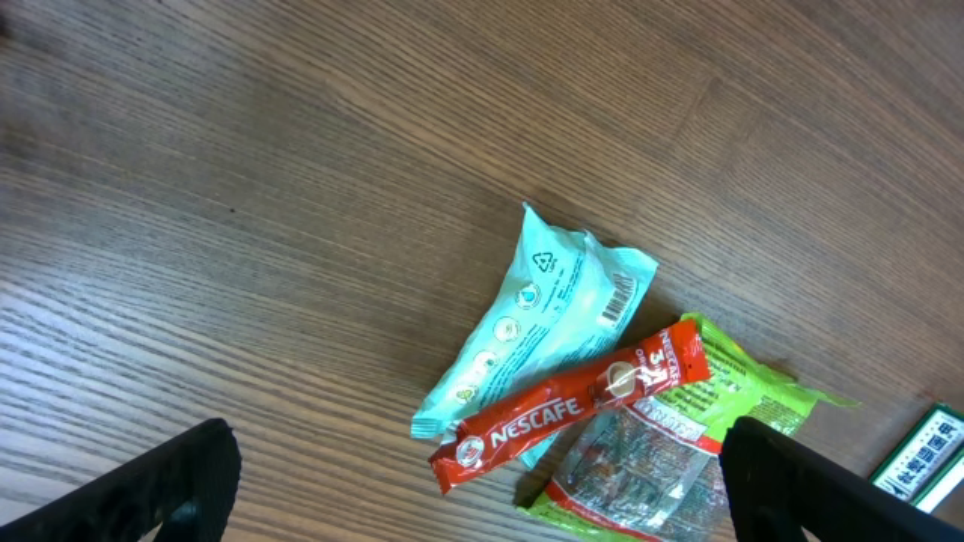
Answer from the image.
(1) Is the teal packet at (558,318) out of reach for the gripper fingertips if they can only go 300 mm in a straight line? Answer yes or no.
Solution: No.
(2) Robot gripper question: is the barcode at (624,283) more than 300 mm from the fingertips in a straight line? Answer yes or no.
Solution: No.
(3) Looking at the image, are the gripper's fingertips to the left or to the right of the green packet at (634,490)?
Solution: Left.
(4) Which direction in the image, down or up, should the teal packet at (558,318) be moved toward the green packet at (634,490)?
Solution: Down.
